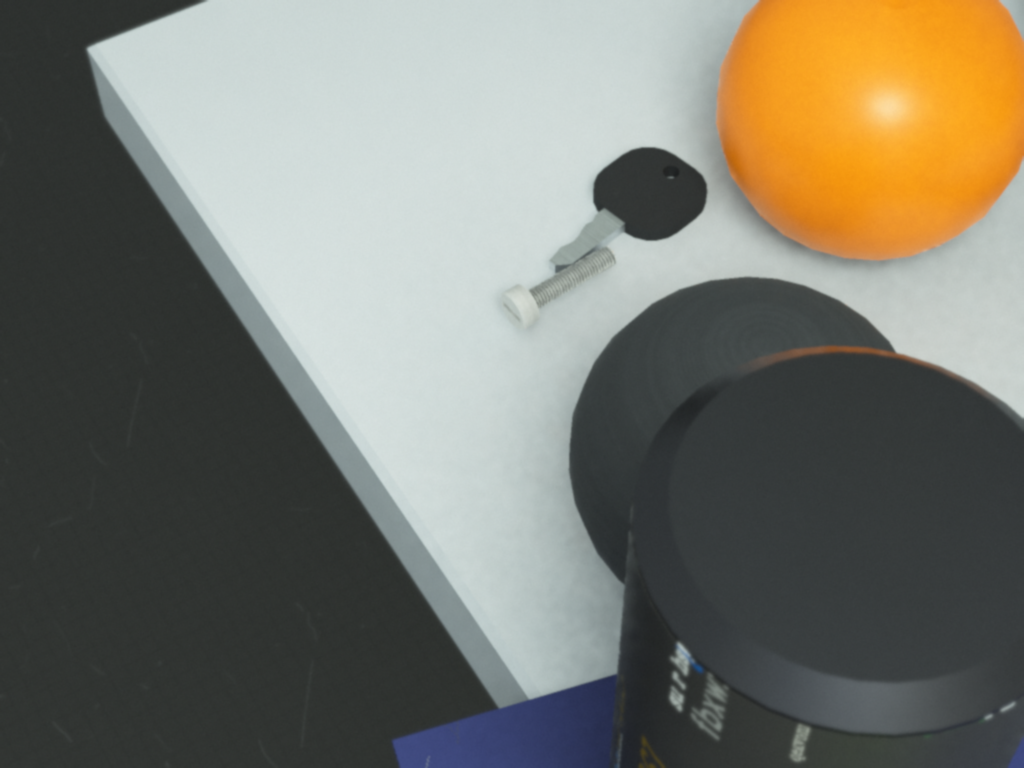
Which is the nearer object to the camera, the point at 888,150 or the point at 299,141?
the point at 888,150

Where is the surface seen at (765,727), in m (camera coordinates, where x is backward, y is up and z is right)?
(-0.193, -0.038, 0.028)

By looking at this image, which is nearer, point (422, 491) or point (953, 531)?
point (953, 531)

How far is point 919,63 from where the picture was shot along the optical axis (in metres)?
0.354

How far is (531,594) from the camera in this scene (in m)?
0.350

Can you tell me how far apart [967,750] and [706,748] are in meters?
0.030

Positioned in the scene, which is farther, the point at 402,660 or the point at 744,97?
the point at 402,660

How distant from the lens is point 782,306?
0.307 metres

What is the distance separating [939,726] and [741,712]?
0.070 feet

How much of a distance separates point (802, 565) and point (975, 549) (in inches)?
0.78

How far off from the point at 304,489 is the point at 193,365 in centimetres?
13.0

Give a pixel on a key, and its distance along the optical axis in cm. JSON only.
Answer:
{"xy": [638, 202], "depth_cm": 40.8}

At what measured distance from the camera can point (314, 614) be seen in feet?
3.495

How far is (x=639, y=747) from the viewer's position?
0.226m

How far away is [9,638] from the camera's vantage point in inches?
41.60

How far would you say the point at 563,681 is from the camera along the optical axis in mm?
338

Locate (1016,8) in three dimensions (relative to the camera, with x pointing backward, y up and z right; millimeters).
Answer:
(-453, 97, 131)

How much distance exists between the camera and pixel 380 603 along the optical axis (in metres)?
1.069
